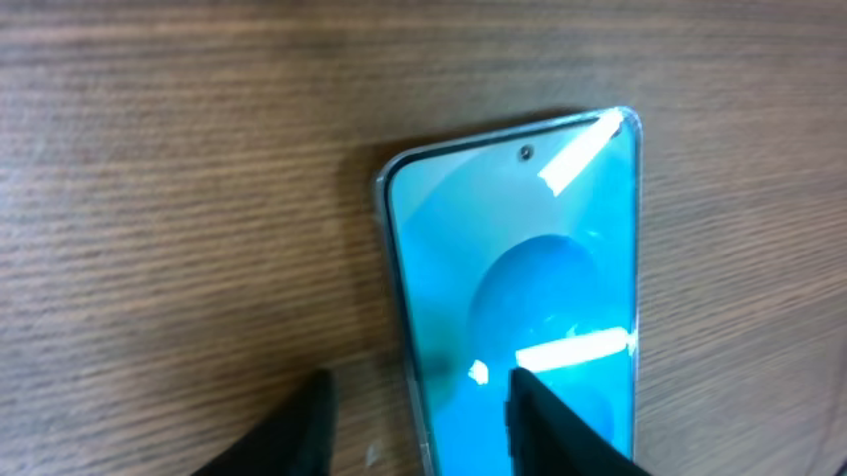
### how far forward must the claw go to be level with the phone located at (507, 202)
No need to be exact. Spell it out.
Two centimetres

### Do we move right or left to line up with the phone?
Right

